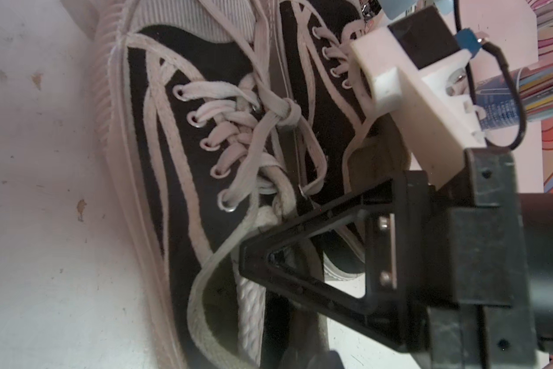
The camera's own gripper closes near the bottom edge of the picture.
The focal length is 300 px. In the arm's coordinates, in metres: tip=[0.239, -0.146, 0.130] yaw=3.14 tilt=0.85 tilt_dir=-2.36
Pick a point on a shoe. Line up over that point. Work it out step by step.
Shoe: pixel (190, 114)
Spot straight below the gripper: (234, 325)
Offset right in the image ≈ -0.018 m
Offset up in the image ≈ 0.092 m
Image right, in the arm's axes = (cos(yaw), sin(yaw)) = (cos(3.14), sin(3.14)) = (-1.000, 0.002)
Image up, in the arm's axes = (-sin(yaw), cos(yaw)) = (-0.002, -1.000)
Move = offset right × image right + offset up × image up = -0.018 × (-1.000, 0.002) + 0.092 × (-0.002, -1.000) = (0.018, -0.092) m
Target = tip + move = (0.239, -0.146) + (0.018, -0.092) = (0.257, -0.238) m
Distance to move = √(0.018² + (-0.092)²) = 0.094 m
Lined up before the move (within 0.02 m)? 0.094 ≥ 0.02, so no
